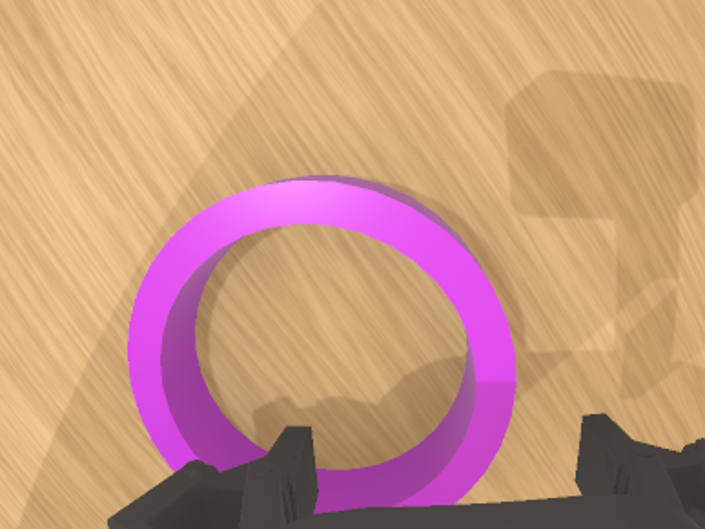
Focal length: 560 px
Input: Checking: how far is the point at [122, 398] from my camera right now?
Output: It's about 16.1 centimetres away.
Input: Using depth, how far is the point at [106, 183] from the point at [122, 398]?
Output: The distance is about 6.6 centimetres.
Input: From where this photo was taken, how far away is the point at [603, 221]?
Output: 13.5 centimetres or so.
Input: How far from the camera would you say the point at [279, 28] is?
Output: 13.4 centimetres from the camera.
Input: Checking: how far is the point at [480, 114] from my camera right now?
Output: Around 13.3 centimetres.
